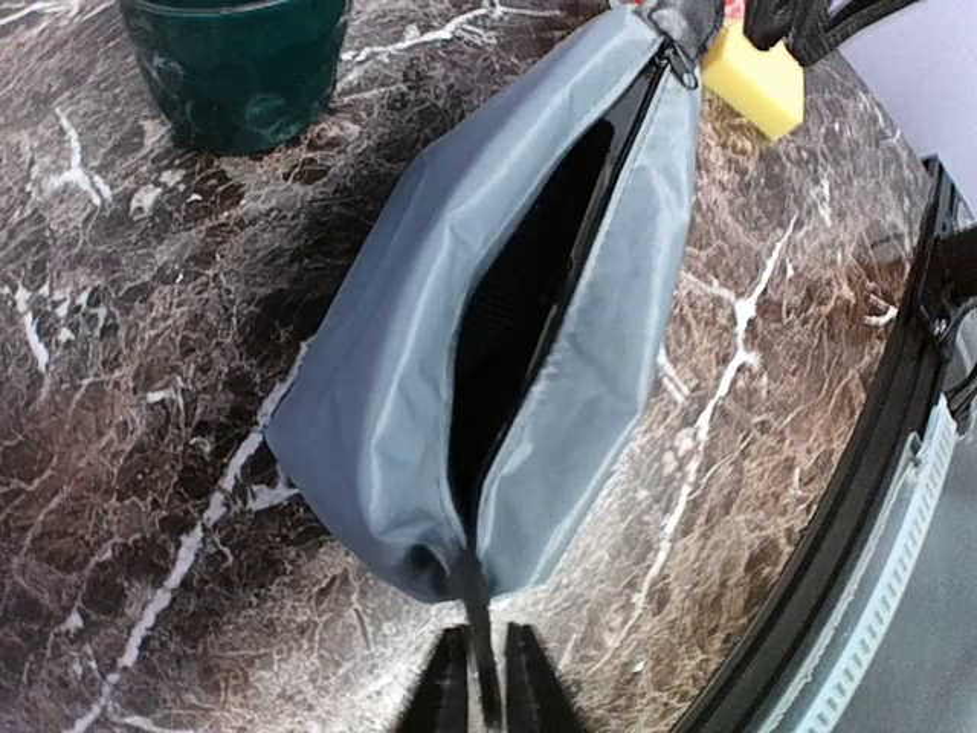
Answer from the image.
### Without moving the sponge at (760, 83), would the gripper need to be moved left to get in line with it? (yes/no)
No

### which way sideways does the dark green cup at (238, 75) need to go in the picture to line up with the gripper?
Right

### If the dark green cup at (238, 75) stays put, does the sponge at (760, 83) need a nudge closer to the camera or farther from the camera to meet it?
Closer

